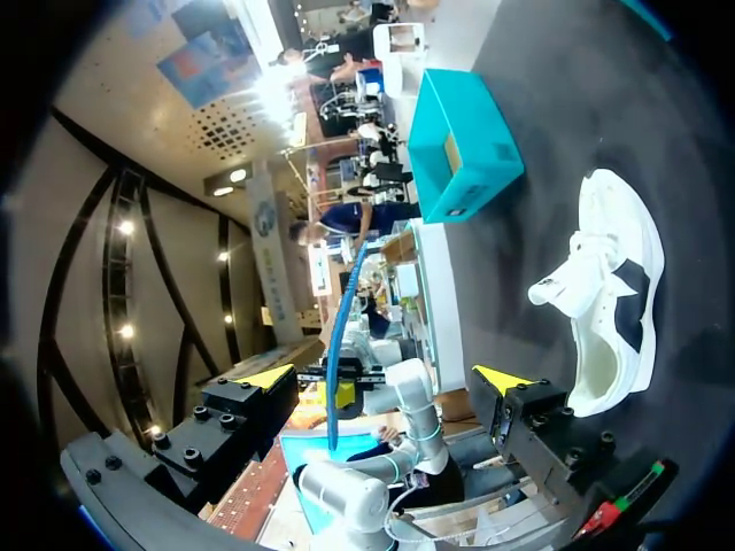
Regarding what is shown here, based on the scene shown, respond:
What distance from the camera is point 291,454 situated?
121.0cm

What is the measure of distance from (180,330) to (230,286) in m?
2.36

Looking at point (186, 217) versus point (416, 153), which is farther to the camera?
point (186, 217)

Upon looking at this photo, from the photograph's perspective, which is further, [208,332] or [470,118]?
[208,332]

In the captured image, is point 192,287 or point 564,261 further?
point 192,287

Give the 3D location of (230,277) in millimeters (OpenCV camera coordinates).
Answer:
(-4707, -163, 6356)

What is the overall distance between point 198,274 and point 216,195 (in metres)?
2.44

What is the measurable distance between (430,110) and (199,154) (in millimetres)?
7150

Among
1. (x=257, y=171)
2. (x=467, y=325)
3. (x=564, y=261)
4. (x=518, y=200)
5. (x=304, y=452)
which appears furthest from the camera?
(x=257, y=171)

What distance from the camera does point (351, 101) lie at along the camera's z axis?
190.34 inches

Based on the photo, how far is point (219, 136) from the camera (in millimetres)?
4291

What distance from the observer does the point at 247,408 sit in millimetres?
64

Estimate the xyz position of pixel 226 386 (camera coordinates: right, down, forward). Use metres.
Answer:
(-0.059, 0.039, 0.071)

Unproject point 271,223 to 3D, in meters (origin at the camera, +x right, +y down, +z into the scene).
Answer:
(-3.211, -1.700, 6.264)

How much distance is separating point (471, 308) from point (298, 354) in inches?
264.27

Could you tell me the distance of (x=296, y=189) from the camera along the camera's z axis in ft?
20.89

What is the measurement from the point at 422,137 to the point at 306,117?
5931mm

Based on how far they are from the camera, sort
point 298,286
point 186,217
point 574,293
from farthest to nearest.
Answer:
point 298,286 > point 186,217 > point 574,293

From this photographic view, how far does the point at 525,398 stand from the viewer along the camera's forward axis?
64 mm

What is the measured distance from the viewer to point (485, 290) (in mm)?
670

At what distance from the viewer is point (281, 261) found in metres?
6.63

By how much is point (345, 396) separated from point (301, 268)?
7097mm

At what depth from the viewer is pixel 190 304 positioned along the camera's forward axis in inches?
184.99
